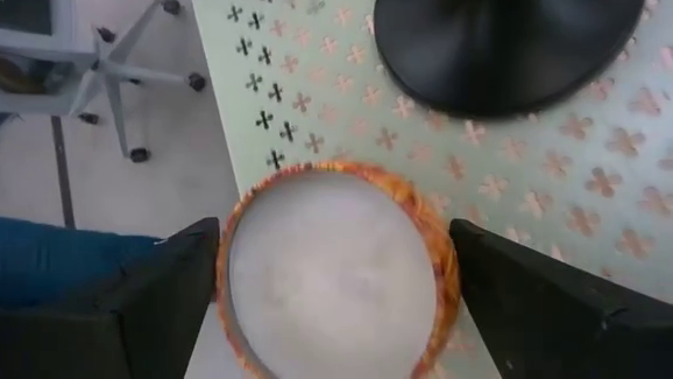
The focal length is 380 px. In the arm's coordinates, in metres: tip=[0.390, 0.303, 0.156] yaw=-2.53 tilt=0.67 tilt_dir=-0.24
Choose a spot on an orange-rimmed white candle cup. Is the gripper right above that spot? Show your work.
Orange-rimmed white candle cup: at (328, 268)
Going straight down, the gripper lands at: (337, 235)
Gap right in the image: about 0.008 m (measured in the arm's xy plane; from this camera angle, the point appears left of the landing spot)
Gap up in the image: about -0.007 m
Image right, in the arm's axes = (cos(yaw), sin(yaw)) = (cos(-2.53), sin(-2.53)) = (-0.819, -0.574)
Image up, in the arm's axes = (-sin(yaw), cos(yaw)) = (0.574, -0.819)
Move = gap right * image right + gap up * image up = 0.008 * (-0.819, -0.574) + (-0.007) * (0.574, -0.819) = (-0.011, 0.001) m
New position = tip + move = (0.390, 0.303) + (-0.011, 0.001) = (0.379, 0.304) m
Distance to move = sqrt((-0.011)^2 + 0.001^2) = 0.011 m
Lined up (within 0.02 m)? 0.011 < 0.02, so yes
